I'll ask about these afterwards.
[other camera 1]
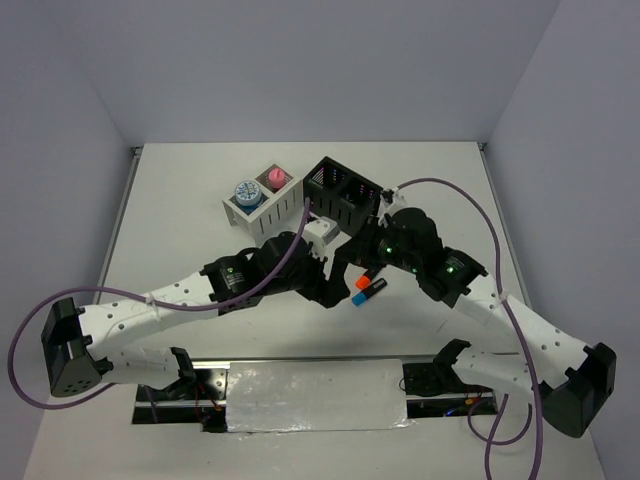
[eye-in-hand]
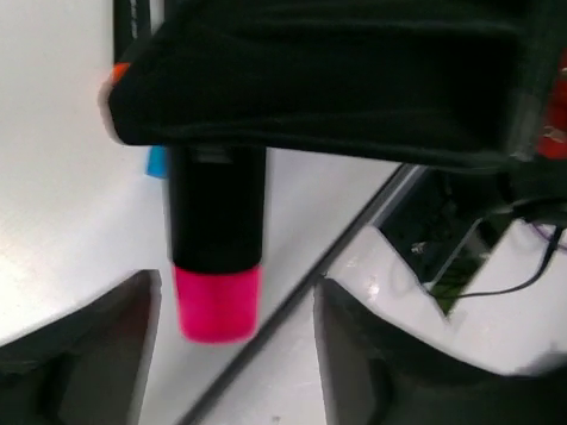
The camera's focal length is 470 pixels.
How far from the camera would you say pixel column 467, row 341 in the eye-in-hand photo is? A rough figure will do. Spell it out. Forty-five centimetres.
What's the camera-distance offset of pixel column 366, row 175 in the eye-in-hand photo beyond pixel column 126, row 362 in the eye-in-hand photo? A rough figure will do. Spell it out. Twenty-nine centimetres.
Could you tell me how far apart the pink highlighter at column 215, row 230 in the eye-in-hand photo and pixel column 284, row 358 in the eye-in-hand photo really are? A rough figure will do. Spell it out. Twenty-five centimetres.
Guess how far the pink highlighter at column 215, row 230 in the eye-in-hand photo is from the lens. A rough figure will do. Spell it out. Thirteen centimetres.
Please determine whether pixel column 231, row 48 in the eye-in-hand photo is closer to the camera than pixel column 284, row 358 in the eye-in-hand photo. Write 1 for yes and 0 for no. 1
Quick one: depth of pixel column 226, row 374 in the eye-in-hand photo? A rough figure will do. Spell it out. Thirty-four centimetres.
